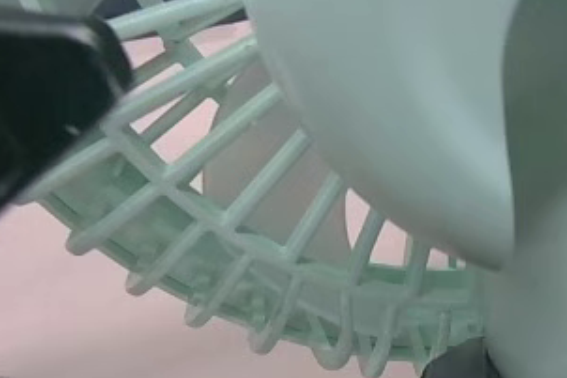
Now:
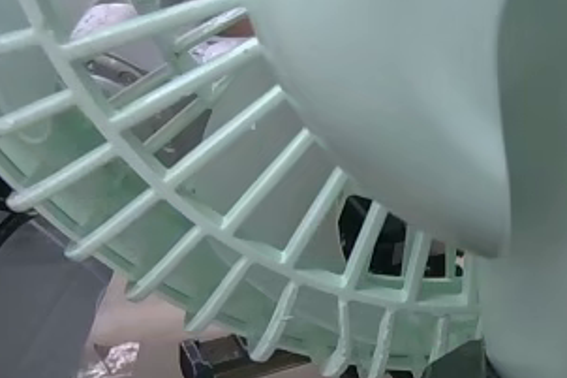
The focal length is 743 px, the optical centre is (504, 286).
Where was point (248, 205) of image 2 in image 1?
moved
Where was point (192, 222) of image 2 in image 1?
moved
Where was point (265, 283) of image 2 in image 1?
moved
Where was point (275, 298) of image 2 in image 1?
moved
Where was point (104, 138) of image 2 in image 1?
moved
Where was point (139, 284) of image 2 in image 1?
moved
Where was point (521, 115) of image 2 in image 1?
moved
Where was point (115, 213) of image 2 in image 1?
moved
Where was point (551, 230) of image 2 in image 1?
moved
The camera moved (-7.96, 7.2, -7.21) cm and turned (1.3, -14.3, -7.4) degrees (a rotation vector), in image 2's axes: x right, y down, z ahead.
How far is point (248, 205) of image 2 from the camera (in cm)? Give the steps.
Same point in image 1: it moved, so can't triangulate
Depth: about 8.7 cm
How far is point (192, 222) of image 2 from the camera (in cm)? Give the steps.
Same point in image 1: it moved, so can't triangulate
Depth: about 8.8 cm
